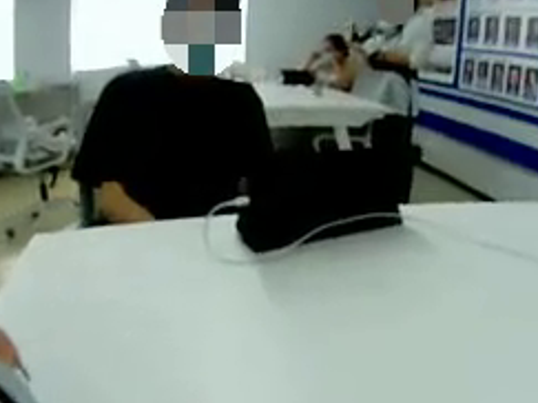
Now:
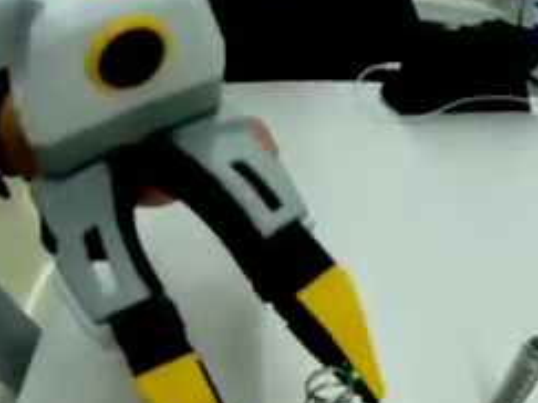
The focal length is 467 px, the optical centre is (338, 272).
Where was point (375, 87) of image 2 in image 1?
[230, 222]
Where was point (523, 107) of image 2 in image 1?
[394, 221]
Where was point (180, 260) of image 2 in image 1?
out of view
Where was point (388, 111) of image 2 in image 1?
[242, 251]
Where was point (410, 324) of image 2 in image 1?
out of view
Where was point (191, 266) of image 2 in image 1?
out of view
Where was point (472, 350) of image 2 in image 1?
out of view
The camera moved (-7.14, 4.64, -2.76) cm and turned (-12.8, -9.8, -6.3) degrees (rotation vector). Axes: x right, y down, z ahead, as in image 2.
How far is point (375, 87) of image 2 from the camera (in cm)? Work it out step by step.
In image 1: (230, 222)
Lens distortion: too large to triangulate
Estimated depth ≈ 64.3 cm
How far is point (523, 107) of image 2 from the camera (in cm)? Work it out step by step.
In image 1: (394, 221)
Lens distortion: too large to triangulate
Estimated depth ≈ 61.3 cm
